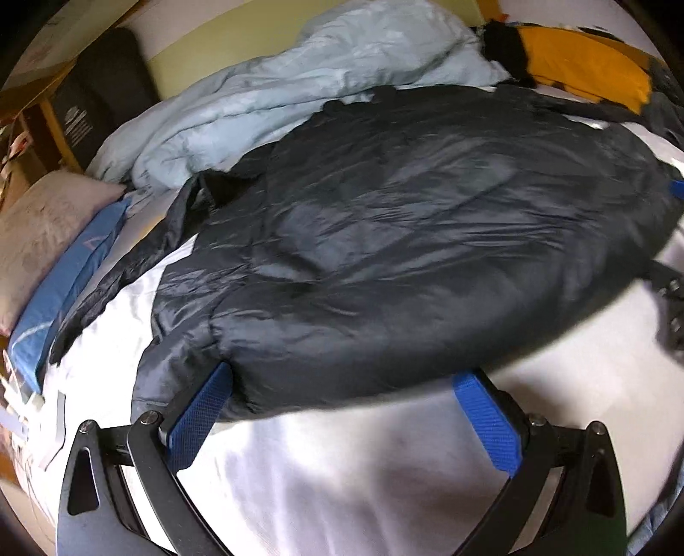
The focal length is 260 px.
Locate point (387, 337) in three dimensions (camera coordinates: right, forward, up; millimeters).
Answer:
(17, 93, -19)

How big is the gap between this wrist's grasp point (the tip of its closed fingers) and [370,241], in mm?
62

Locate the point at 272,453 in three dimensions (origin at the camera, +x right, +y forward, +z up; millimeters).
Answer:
(-33, 108, -84)

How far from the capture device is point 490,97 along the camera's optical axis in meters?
0.305

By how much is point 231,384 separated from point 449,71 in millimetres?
773

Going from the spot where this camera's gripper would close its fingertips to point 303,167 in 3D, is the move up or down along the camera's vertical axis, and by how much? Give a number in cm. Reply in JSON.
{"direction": "up", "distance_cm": 17.5}

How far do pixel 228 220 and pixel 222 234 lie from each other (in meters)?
0.033

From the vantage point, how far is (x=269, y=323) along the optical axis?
4.02 inches

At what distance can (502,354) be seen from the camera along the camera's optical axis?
93 mm

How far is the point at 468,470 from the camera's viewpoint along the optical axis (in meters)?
0.077

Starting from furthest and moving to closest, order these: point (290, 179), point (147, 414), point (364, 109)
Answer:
1. point (364, 109)
2. point (290, 179)
3. point (147, 414)

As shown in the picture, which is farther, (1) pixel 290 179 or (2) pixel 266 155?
(2) pixel 266 155

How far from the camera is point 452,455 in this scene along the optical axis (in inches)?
3.32

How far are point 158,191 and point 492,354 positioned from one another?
2.738 feet

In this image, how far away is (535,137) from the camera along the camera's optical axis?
0.177 meters

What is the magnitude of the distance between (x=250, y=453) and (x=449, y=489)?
9.7 centimetres

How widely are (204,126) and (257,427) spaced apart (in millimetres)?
656

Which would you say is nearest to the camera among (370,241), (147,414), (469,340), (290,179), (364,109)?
(147,414)

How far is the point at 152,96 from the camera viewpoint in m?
0.613

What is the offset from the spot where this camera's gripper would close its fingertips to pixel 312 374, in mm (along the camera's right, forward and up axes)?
(-11, -31, -1)

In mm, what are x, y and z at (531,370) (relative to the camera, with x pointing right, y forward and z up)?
(89, 94, -40)

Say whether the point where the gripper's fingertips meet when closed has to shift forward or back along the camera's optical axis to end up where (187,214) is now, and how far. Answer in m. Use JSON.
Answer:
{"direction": "forward", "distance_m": 0.163}

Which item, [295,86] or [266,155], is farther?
[295,86]

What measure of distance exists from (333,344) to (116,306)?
0.336 meters

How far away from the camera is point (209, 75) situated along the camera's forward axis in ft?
1.762

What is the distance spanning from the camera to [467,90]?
1.171 feet

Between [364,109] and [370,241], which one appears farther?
[364,109]
